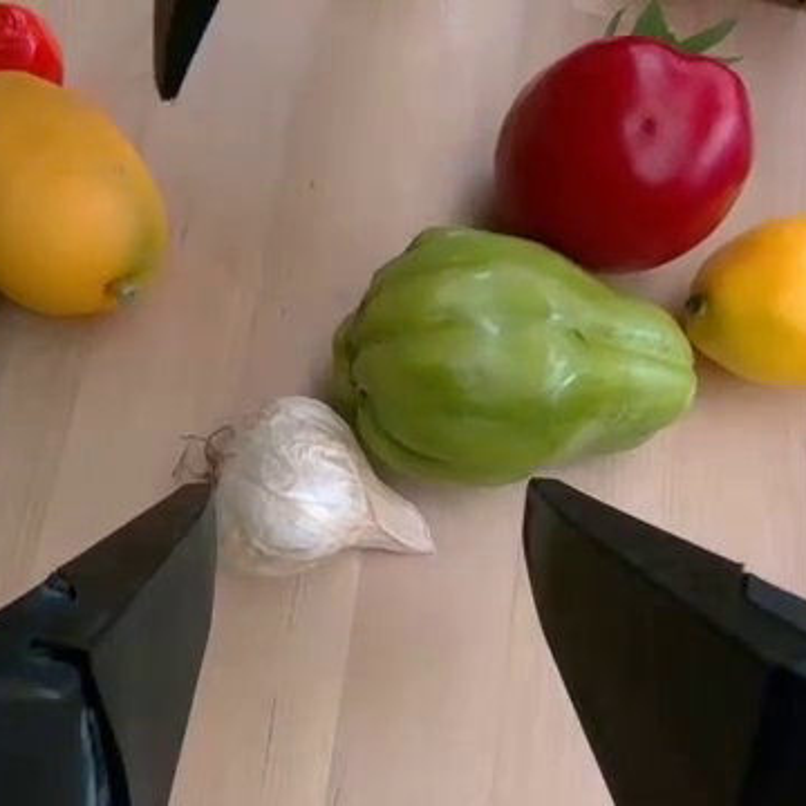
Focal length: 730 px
Question: If a scanner read the photo column by column starting from the left, which would it reach first: the white garlic bulb or the red pepper near (621, 146)?
Answer: the white garlic bulb

Question: After applying np.flipud to the image, which would appear higher, the white garlic bulb or the red pepper near (621, 146)?
Answer: the white garlic bulb

Question: Would cropping away the left half of the photo leave the red pepper near (621, 146) in it?
Answer: yes

Question: If a scanner read this picture from top to bottom, which of the white garlic bulb or the red pepper near (621, 146) would get scanned first?
Answer: the red pepper

